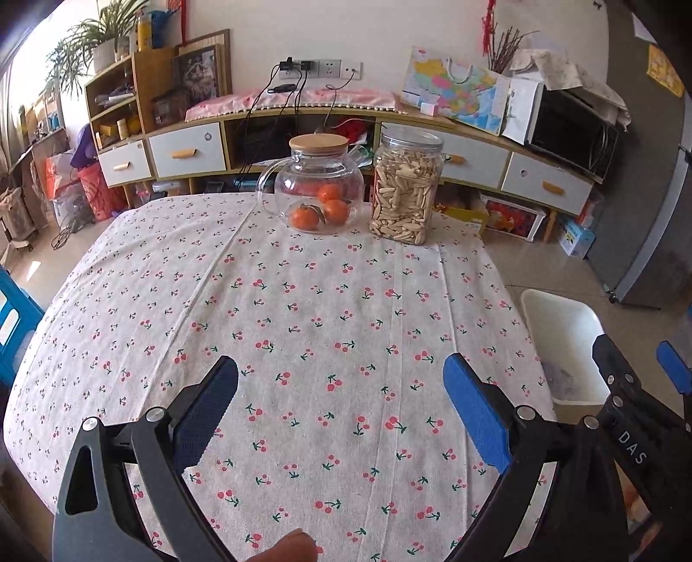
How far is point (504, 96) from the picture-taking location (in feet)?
2.31

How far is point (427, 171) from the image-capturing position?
311mm

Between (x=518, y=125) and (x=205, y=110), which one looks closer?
(x=518, y=125)

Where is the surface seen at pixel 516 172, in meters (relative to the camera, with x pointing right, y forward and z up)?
(0.658, 0.776, 0.427)

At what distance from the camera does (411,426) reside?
20.3cm

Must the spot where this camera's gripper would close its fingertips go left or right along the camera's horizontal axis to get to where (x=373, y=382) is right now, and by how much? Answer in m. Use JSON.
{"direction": "right", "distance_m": 0.030}

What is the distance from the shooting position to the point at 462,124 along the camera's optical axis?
0.81 m

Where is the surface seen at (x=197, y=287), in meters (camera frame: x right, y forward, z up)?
(-0.179, 0.300, -0.002)

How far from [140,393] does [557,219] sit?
1.64 metres

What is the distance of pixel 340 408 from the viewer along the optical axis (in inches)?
8.47

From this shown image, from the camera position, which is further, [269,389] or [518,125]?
[518,125]

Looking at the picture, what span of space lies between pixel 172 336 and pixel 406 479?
271mm

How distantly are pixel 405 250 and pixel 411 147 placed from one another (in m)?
0.14

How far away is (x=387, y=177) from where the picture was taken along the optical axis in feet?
1.06

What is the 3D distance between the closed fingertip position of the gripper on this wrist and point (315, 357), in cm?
12.7

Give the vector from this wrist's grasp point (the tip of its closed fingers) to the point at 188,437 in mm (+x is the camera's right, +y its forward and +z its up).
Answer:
(-48, -67, -13)

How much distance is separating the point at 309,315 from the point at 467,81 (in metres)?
1.09

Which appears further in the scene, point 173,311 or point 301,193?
point 301,193

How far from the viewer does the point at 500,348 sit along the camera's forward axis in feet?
0.85

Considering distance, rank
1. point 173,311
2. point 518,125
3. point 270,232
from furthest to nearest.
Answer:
point 518,125 → point 270,232 → point 173,311

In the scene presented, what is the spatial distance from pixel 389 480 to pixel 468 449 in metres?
0.07

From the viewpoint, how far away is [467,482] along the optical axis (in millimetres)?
161

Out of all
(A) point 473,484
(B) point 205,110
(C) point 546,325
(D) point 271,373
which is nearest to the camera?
(A) point 473,484

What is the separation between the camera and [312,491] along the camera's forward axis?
0.16 m

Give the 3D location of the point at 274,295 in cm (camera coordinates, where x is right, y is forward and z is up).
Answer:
(-7.8, 30.5, -1.0)

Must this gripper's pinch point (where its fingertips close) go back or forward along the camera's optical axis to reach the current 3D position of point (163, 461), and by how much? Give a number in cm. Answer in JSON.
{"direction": "back", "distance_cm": 8.5}

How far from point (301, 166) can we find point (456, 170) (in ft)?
2.35
